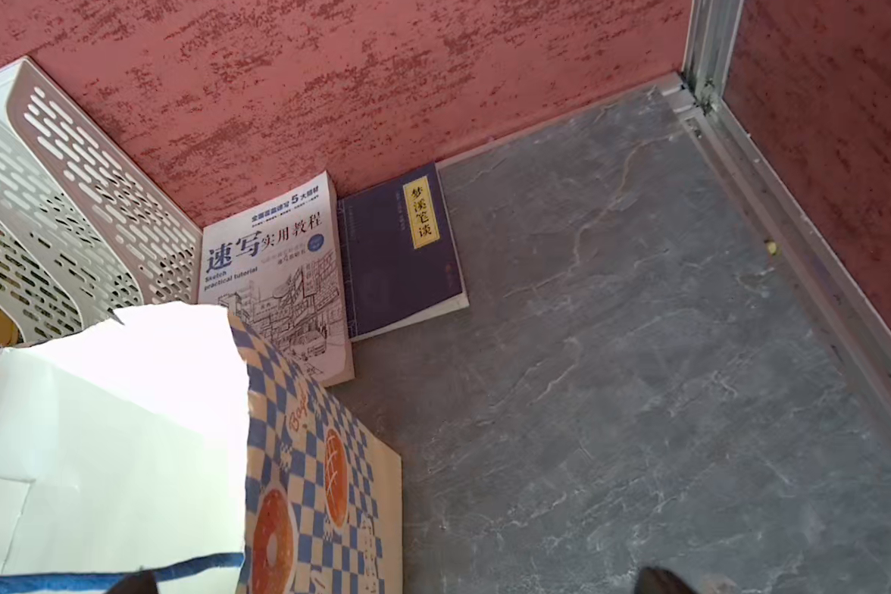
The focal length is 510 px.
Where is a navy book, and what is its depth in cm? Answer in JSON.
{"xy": [399, 251], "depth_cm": 56.0}
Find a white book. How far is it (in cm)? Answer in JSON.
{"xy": [273, 251], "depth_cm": 61.8}
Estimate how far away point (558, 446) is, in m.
0.426
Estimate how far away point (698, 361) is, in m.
0.419
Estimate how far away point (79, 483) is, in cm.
30.2
